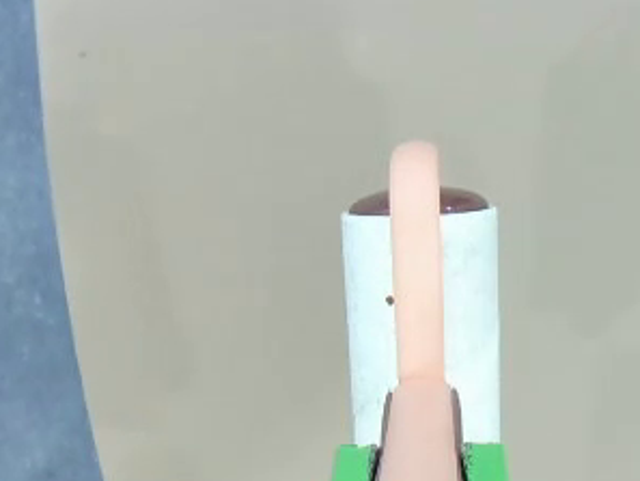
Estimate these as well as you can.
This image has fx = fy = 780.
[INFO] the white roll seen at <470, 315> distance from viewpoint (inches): 7.7
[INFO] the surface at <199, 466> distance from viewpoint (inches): 13.8
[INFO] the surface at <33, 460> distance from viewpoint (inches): 48.0
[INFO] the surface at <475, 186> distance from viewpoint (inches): 14.3
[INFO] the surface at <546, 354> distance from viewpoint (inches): 14.1
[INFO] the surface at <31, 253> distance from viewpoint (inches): 49.0
